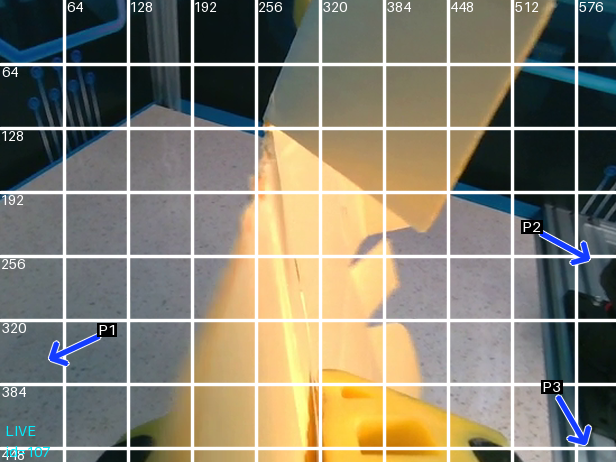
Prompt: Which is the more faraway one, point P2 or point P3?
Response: point P2

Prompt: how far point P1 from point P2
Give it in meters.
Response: 0.702 meters

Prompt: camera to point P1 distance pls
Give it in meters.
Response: 0.414 meters

